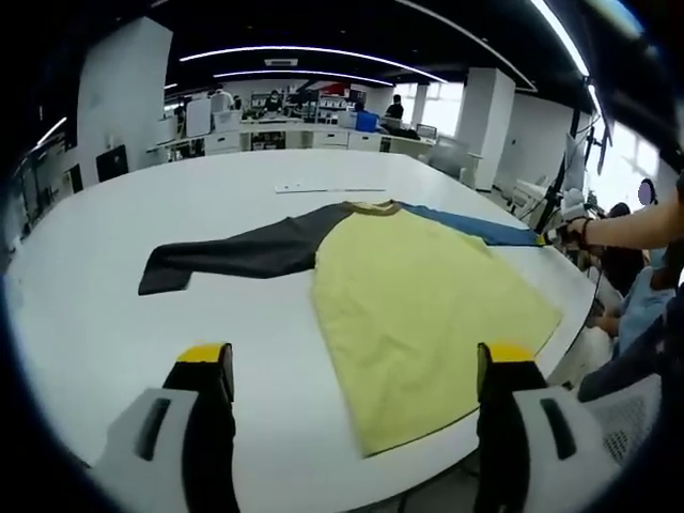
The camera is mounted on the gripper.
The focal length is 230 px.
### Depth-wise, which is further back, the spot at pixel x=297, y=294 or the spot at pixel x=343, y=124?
The spot at pixel x=343, y=124 is the farther one.

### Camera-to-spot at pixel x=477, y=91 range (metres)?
About 3.280m from the camera.

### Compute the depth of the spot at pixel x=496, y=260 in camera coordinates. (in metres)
0.374m.

